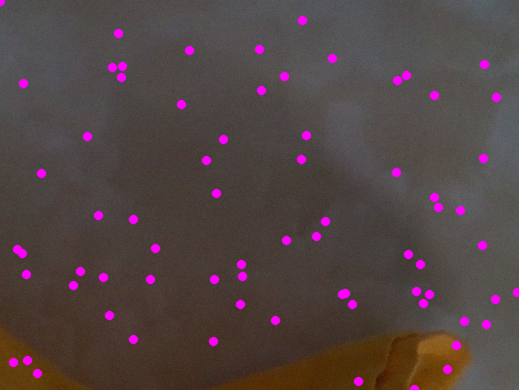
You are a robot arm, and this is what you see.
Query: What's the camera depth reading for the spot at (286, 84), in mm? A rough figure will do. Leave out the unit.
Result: 178
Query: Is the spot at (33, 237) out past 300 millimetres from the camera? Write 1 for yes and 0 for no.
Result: 0
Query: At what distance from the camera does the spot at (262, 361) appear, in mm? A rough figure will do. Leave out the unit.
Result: 182
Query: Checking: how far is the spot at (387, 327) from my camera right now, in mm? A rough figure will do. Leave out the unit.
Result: 188
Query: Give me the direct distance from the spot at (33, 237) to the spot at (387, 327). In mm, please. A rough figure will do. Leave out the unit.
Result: 109
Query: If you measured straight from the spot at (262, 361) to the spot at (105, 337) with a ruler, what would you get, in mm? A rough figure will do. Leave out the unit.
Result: 48
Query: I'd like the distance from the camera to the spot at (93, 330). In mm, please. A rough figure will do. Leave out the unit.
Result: 173
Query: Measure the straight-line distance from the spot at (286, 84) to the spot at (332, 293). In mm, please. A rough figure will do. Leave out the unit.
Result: 63
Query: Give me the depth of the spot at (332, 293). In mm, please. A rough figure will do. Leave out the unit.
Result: 184
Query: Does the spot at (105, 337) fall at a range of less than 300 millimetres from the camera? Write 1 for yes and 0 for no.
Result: 1
